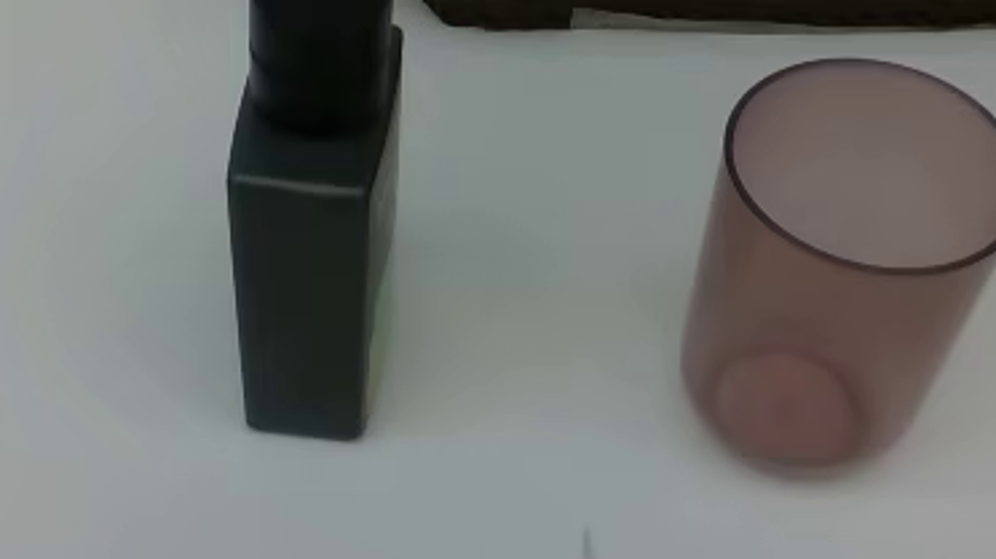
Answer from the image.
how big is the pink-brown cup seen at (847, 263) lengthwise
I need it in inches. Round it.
Roughly 4 in
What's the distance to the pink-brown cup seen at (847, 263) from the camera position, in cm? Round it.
Roughly 36 cm
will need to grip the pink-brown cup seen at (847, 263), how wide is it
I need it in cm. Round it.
Roughly 6 cm
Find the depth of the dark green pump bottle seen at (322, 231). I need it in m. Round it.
Roughly 0.37 m
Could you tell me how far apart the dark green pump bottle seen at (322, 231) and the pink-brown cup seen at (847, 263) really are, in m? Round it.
Roughly 0.12 m
